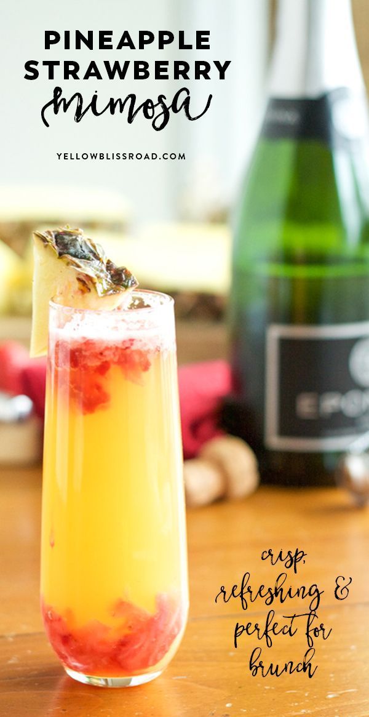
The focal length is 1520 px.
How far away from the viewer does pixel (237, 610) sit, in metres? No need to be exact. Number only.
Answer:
0.66
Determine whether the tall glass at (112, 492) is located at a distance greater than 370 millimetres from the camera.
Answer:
Yes.
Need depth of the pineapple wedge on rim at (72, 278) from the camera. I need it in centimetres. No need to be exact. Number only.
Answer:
56
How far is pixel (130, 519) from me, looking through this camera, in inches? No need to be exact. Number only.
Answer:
22
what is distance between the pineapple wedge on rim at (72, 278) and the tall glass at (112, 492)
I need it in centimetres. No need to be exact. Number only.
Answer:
8
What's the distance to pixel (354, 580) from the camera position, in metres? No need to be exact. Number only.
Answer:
0.69
